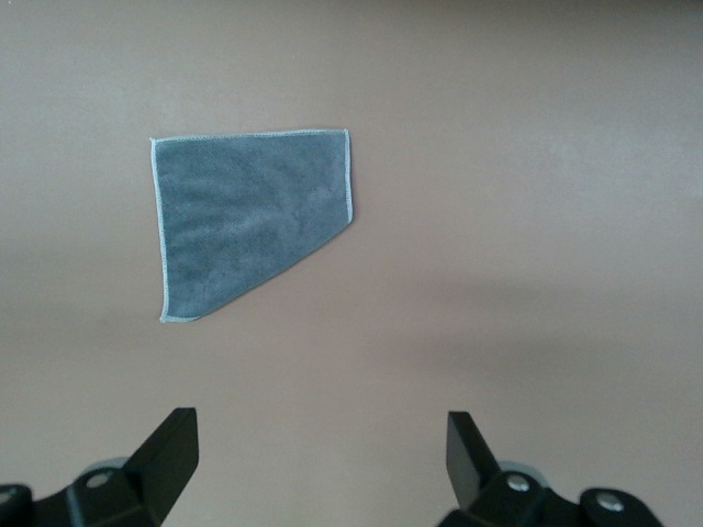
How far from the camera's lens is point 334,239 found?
1.750ft

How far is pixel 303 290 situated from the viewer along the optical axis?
54.4 cm

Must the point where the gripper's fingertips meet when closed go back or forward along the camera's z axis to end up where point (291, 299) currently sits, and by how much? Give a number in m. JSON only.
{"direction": "forward", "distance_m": 0.382}

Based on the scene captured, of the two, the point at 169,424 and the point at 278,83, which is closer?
the point at 169,424

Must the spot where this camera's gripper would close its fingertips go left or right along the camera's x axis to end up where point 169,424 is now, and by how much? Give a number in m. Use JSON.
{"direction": "left", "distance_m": 0.048}

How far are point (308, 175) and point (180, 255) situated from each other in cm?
19.0

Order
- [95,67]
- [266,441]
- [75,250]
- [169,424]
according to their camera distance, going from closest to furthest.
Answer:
[169,424] < [95,67] < [75,250] < [266,441]

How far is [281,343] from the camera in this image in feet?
1.826

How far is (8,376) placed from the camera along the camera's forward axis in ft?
1.844

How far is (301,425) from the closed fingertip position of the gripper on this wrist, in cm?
44.8

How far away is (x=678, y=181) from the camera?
522 mm

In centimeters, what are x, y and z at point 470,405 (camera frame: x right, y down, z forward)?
(15.7, 19.0, 57.3)

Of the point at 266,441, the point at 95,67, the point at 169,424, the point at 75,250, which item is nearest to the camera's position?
the point at 169,424

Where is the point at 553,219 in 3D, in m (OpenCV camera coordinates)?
(0.249, -0.058, 0.530)

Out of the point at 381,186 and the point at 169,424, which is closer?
the point at 169,424

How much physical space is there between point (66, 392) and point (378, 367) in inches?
16.58

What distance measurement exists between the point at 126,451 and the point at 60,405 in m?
0.108

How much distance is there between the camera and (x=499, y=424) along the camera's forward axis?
578 mm

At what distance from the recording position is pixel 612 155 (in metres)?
0.516

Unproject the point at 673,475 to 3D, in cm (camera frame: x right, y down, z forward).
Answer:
(44.8, 29.5, 59.1)

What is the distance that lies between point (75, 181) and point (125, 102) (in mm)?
117

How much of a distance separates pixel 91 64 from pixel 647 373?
804 millimetres

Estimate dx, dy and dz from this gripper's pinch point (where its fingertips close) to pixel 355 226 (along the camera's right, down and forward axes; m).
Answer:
(0.012, -0.108, 0.366)

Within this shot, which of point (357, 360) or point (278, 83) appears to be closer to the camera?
point (278, 83)

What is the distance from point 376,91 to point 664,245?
1.351 ft

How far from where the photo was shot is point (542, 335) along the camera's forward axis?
0.556 m

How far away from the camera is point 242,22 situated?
488 mm
